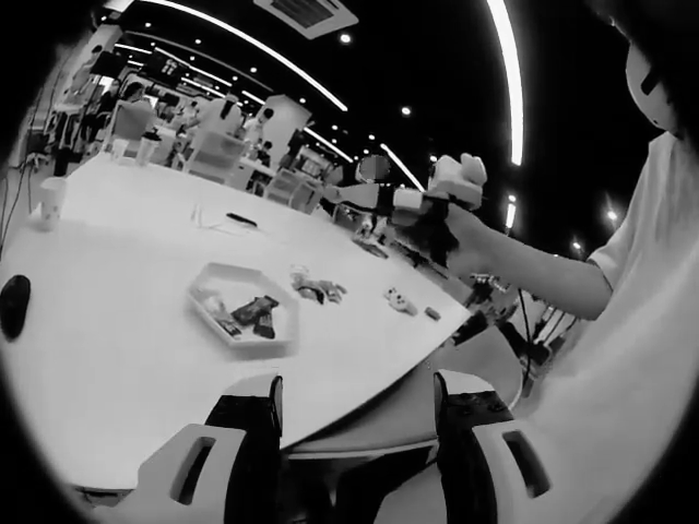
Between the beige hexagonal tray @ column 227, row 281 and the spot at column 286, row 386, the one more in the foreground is the spot at column 286, row 386.
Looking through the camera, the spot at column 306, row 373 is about 33 cm away.
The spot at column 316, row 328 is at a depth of 46 cm.
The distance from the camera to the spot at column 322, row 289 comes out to 63 cm.
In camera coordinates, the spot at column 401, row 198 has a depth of 25 cm.
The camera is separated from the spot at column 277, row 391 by 10 cm.
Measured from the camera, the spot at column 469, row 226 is 25 cm away.
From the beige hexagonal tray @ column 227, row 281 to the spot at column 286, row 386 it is 24 cm.
